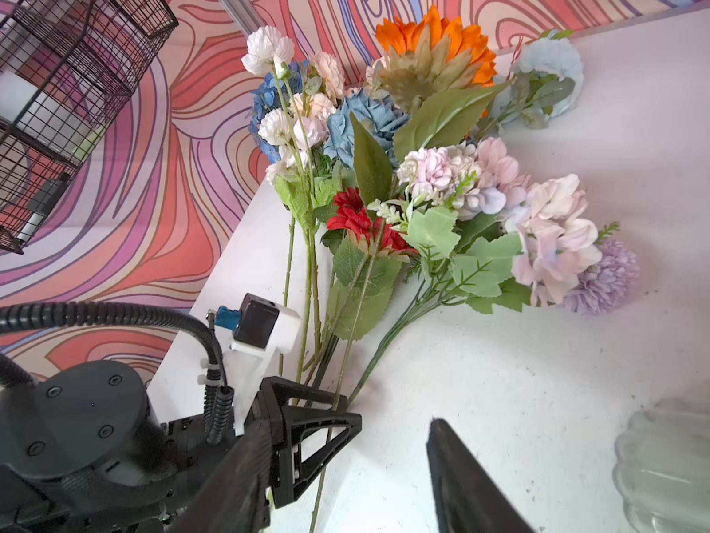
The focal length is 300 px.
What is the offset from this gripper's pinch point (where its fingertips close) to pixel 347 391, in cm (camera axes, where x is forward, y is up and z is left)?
(24.0, -8.2, 0.6)

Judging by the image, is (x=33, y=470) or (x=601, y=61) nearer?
(x=33, y=470)

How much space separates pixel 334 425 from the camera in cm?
25.2

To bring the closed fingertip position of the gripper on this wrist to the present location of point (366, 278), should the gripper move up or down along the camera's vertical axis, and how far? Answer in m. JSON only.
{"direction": "up", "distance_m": 0.039}

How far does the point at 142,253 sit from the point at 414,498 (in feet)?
1.941

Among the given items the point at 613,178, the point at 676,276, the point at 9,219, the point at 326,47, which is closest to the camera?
the point at 676,276

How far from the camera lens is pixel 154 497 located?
184 millimetres

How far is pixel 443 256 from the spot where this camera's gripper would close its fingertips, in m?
0.153

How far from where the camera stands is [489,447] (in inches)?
9.80

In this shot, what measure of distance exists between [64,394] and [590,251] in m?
0.324

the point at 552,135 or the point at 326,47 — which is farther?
the point at 326,47

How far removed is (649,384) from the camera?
0.217m

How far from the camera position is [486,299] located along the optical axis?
0.792 feet

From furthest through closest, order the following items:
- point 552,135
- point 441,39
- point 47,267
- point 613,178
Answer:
point 47,267 > point 552,135 > point 613,178 > point 441,39

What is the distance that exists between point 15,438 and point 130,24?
0.577 meters

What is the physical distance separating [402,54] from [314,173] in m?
0.199

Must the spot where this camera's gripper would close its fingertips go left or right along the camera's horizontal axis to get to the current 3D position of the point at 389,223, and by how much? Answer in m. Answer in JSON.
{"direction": "right", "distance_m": 0.029}

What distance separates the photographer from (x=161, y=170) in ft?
1.837

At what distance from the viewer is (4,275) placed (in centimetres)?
43.5

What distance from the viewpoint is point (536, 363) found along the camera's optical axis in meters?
0.256

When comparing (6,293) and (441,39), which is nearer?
(441,39)

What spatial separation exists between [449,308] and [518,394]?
9.4 cm

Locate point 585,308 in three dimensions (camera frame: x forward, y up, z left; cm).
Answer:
(23.2, -3.0, -17.6)

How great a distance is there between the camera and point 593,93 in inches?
13.12

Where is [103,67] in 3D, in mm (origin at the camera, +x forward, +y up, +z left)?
(450, 288, 389)

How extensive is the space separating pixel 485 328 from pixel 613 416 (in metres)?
0.104

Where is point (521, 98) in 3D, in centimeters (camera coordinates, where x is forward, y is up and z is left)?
(32.9, 17.1, -18.1)
